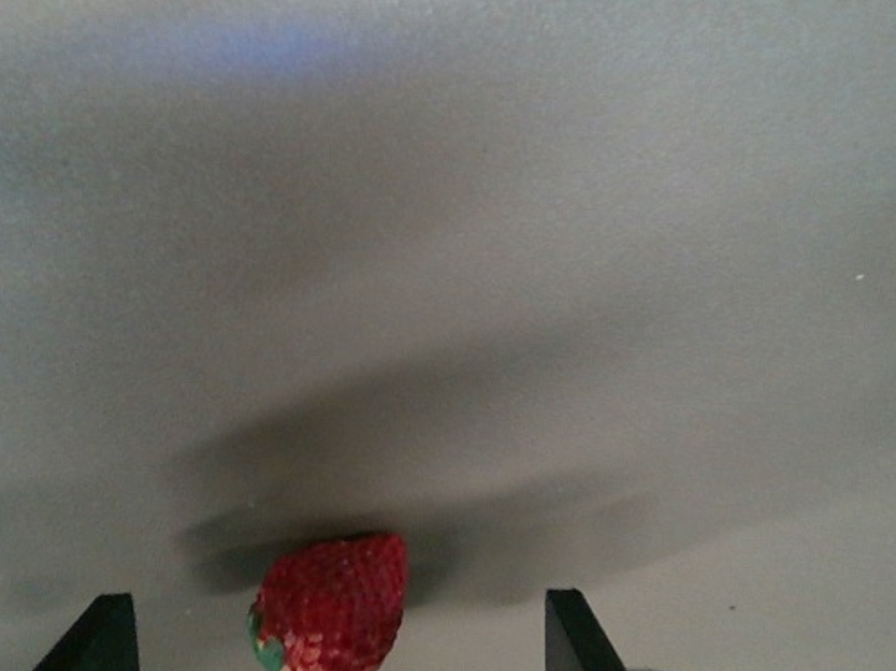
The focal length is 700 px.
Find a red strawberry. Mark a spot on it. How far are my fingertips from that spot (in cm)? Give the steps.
Where the fingertips would meet: at (341, 603), depth ~ 16.4 cm
Red strawberry: at (324, 617), depth ~ 14.5 cm
Ahead = object depth - fingertip depth = 14.5 - 16.4 = -1.9 cm
Right of the fingertips ~ -0.2 cm
Down from the fingertips ~ -0.4 cm
Straight-line distance = sqrt(ahead**2 + right**2 + down**2) = sqrt((-1.9)**2 + (-0.2)**2 + (-0.4)**2) = 2.0 cm
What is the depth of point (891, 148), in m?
0.123
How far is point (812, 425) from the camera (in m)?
0.149
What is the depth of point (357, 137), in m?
0.118
